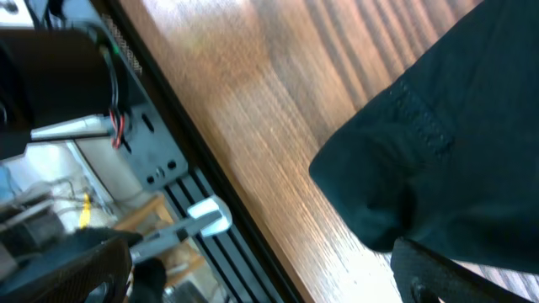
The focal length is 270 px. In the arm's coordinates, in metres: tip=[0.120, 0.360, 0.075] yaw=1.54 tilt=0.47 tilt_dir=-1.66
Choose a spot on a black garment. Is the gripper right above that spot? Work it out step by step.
Black garment: pixel (425, 167)
Spot straight below the gripper: (325, 169)
Gap right in the picture: about 0.049 m
Gap up in the picture: about 0.009 m
Picture right, in the arm's axes = (cos(yaw), sin(yaw)) = (cos(1.54), sin(1.54)) = (0.031, 1.000)
Picture up, in the arm's axes = (-sin(yaw), cos(yaw)) = (-1.000, 0.031)
Move = gap right * picture right + gap up * picture up = 0.049 * (0.031, 1.000) + 0.009 * (-1.000, 0.031) = (-0.007, 0.049) m
New position = tip + move = (0.120, 0.360) + (-0.007, 0.049) = (0.113, 0.409) m
Length of the move = sqrt((-0.007)^2 + 0.049^2) = 0.049 m
Lined up (within 0.02 m)? 0.049 >= 0.02, so no
